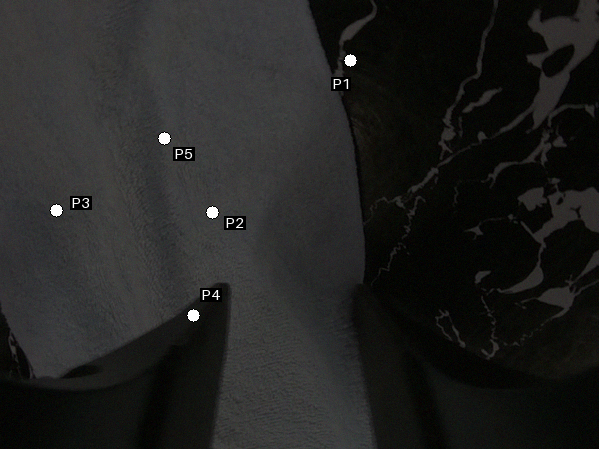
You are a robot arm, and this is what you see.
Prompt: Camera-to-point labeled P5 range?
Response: About 18.9 cm

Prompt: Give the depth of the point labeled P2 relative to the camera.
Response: About 18.6 cm

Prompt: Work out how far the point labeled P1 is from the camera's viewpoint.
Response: About 15.0 cm

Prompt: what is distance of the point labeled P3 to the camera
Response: About 22.7 cm

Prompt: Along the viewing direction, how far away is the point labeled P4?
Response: About 11.0 cm

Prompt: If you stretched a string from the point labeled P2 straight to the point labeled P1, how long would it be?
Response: About 8.6 cm

